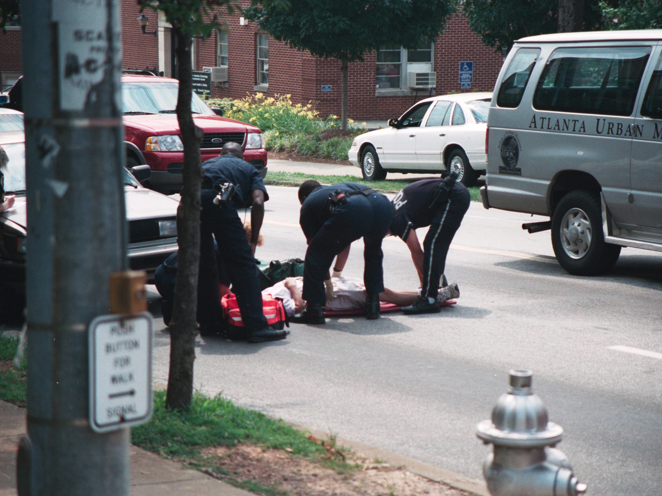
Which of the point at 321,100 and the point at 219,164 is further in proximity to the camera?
the point at 321,100

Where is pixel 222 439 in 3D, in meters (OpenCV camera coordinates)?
(-0.59, 1.05, 9.49)

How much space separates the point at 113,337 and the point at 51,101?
636mm

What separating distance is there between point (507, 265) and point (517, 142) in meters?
1.58

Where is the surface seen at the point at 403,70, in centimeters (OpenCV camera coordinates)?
(268, -658, 6436)

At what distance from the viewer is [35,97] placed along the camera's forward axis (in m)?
4.55

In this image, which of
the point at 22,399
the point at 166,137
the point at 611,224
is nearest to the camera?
the point at 22,399

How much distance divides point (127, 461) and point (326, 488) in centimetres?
362

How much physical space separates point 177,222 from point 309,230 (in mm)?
4445

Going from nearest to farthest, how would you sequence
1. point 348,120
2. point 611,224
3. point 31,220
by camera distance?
point 31,220 → point 611,224 → point 348,120

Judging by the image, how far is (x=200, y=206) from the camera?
9983 millimetres

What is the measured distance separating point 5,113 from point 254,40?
1821 inches

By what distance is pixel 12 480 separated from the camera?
824 cm

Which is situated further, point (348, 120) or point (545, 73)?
point (348, 120)

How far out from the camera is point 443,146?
119 ft

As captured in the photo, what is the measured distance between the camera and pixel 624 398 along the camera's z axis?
1191 centimetres

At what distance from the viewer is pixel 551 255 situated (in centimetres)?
2330

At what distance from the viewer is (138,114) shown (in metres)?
30.3

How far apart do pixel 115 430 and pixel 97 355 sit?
0.88ft

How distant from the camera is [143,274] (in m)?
4.51

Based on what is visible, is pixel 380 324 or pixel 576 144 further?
pixel 576 144

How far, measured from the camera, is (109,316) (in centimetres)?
453

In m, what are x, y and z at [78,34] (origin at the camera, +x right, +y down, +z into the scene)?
(-0.66, -0.56, 4.52)
